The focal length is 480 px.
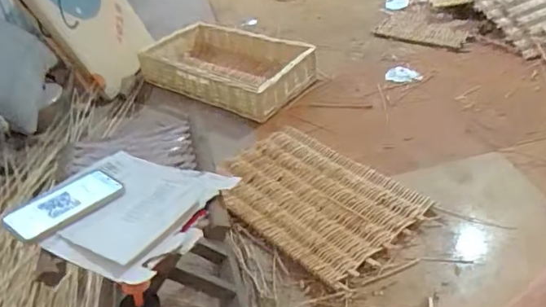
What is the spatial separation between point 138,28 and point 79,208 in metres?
0.98

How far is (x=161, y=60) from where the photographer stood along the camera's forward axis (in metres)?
1.52

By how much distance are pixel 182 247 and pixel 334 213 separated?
48.0 centimetres

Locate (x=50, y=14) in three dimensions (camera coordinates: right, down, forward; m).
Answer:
(-0.604, -0.379, 1.360)

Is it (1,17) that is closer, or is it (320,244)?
(320,244)

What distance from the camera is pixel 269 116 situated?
137.9 centimetres

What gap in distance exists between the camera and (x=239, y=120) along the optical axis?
141.2cm

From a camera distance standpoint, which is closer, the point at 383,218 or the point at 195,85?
the point at 383,218

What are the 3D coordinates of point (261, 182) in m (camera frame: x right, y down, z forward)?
(-0.026, 0.070, 1.155)

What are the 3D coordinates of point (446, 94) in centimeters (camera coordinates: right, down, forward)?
(50.7, -17.3, 136.9)

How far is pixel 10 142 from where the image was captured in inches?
46.31

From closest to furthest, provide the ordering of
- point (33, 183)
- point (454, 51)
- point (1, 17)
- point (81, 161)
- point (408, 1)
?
point (81, 161), point (33, 183), point (1, 17), point (454, 51), point (408, 1)

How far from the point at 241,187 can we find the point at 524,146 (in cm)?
72.0

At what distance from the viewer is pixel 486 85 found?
139.1 centimetres

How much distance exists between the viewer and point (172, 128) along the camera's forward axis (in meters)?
0.86

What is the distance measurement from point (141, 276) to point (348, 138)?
860 mm

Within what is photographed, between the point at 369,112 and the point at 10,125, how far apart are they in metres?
0.92

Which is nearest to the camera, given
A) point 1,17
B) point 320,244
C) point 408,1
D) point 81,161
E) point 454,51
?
point 81,161

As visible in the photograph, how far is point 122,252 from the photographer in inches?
25.27

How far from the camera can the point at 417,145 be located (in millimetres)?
1257

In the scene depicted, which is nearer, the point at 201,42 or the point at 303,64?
the point at 303,64

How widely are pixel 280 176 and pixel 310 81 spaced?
38.9 centimetres

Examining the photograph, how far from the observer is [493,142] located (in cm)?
119.9
